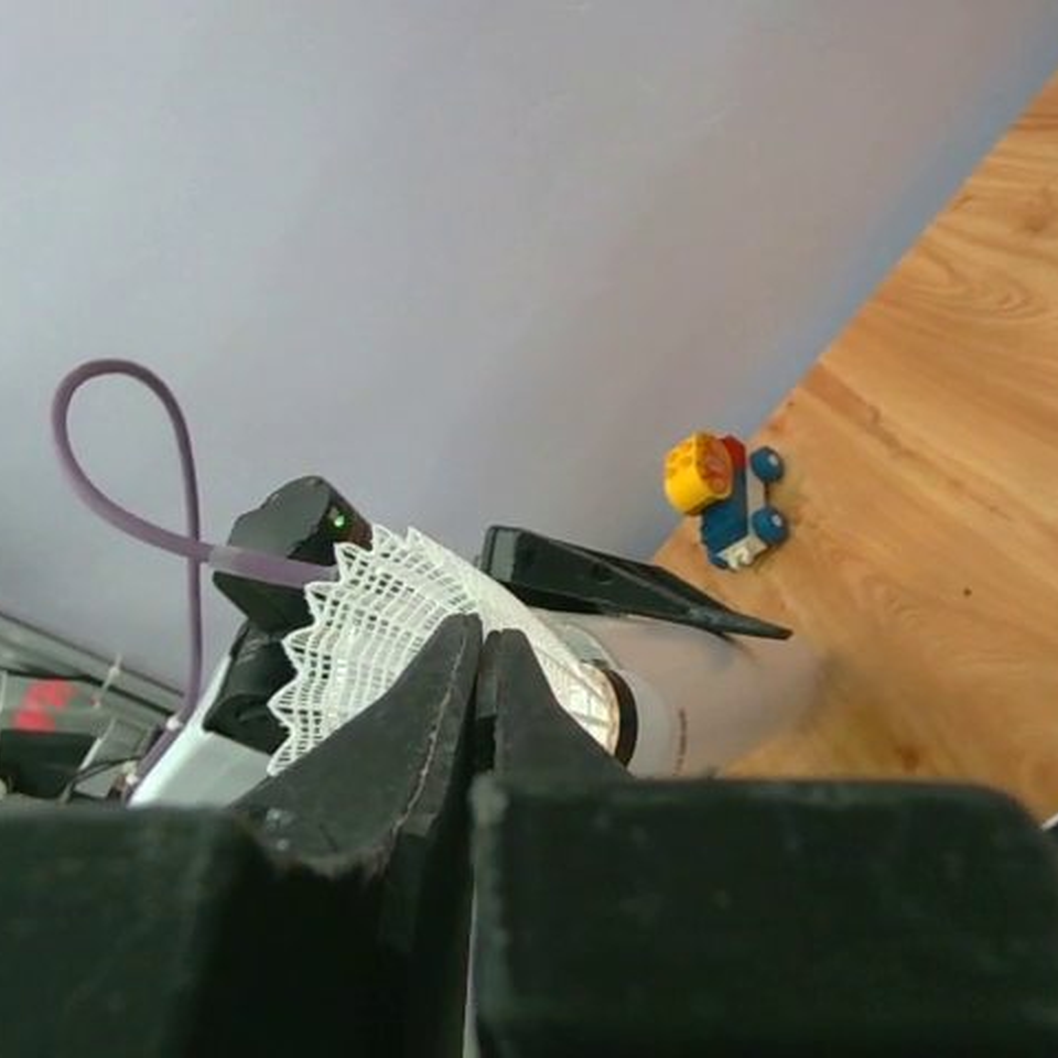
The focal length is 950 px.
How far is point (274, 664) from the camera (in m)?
0.470
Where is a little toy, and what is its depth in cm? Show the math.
Position in the image: (708, 486)
Edges: (695, 434), (769, 546)
Size in the image = sqrt((769 - 695)^2 + (546 - 434)^2) = 134 px
True size: about 10.0 cm
Distance = focal length * true size / size in the image = 950 * 10.0 / 134 = 70.9 cm
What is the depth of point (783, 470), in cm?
75.0
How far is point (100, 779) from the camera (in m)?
0.835
